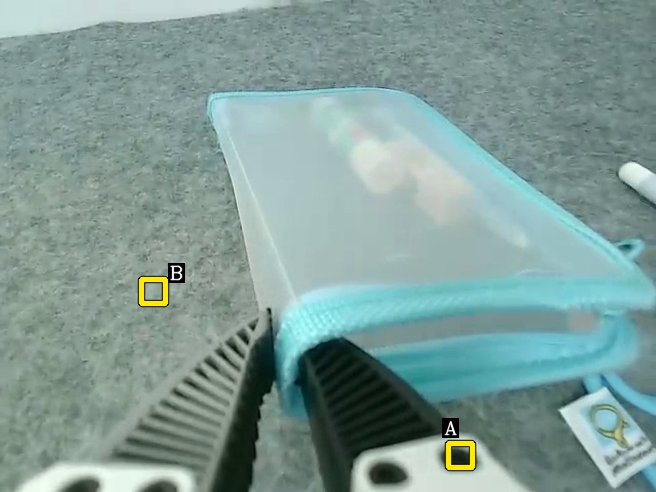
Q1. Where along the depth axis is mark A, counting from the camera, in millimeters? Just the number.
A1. 76

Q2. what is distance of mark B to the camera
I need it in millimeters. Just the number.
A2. 224

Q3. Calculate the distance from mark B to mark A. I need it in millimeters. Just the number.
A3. 182

